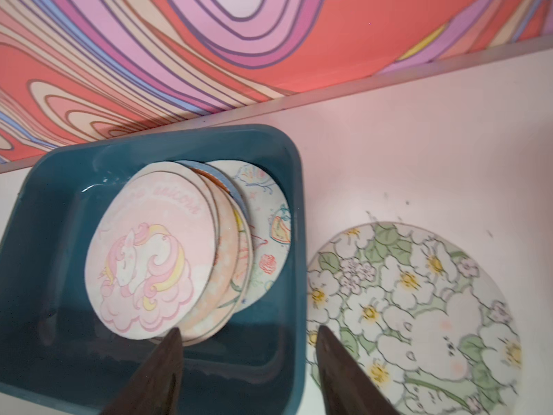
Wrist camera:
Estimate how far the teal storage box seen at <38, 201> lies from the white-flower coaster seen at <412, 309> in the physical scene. 45.2 centimeters.
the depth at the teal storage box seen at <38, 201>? 27.2 centimeters.
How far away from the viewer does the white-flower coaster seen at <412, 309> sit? 23.6 centimeters.
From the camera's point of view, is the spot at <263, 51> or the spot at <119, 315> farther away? The spot at <263, 51>.
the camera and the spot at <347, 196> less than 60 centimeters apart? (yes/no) Yes.
